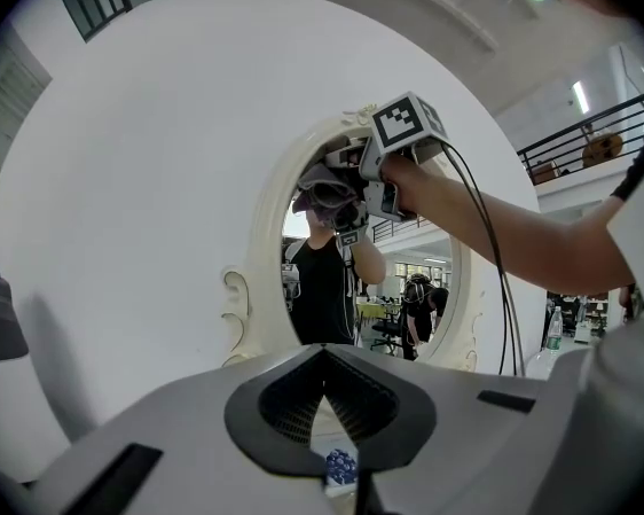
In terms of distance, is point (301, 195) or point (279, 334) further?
point (301, 195)

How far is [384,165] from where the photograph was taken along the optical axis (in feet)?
0.695

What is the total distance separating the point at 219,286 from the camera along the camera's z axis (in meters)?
0.229

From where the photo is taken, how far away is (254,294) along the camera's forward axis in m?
0.235

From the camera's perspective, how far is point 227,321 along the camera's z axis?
0.746ft

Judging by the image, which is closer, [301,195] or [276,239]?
[276,239]

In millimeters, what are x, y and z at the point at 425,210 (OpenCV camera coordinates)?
(144, -66, 216)

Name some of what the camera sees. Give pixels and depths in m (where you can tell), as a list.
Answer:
- cloth (324, 189): 0.300 m
- mirror (405, 304)

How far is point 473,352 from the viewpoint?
13.88 inches

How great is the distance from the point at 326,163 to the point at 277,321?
274mm

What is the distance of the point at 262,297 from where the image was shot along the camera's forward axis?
23.7 cm

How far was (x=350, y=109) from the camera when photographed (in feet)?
1.025

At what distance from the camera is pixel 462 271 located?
1.239 ft

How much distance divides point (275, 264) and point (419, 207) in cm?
22.2

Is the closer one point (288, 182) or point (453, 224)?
point (453, 224)

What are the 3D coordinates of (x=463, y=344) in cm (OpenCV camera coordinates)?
(36.5, 22.3, 34.2)

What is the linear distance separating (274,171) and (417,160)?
0.224 metres

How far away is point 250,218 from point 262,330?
16.8 cm
